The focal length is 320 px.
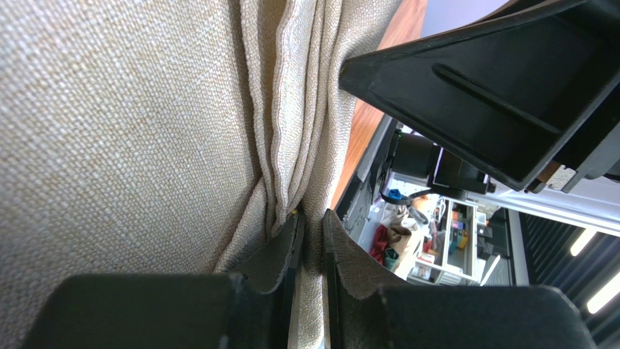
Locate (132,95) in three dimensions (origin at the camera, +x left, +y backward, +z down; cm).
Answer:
(3.9, -7.0, -1.7)

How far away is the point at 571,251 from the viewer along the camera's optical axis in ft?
10.45

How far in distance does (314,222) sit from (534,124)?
92mm

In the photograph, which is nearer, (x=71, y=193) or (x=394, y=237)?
(x=71, y=193)

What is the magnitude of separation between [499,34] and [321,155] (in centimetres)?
8.0

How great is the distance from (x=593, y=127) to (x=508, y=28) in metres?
0.05

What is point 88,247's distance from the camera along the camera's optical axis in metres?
0.07

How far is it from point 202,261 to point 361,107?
19.5 centimetres

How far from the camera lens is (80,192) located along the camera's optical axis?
0.07 metres

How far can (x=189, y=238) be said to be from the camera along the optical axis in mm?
97

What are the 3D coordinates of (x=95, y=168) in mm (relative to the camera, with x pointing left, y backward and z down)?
(45, -66, -1)

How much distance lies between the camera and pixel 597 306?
9.250 ft

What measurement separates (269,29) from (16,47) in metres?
0.07

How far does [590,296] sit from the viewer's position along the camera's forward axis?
289.1cm

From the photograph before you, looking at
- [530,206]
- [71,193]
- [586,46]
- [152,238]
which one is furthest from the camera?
[530,206]

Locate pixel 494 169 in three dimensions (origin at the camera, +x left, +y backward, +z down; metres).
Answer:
(-0.071, -0.119, -0.002)

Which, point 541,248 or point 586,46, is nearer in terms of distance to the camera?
point 586,46

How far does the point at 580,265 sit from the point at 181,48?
413.5 cm

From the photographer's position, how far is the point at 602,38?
4.10 inches

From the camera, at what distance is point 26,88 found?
0.173 feet

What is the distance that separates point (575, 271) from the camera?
3.08 meters

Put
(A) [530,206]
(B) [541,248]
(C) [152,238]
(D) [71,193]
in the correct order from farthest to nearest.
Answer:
(B) [541,248], (A) [530,206], (C) [152,238], (D) [71,193]

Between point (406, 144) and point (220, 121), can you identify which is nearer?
point (220, 121)
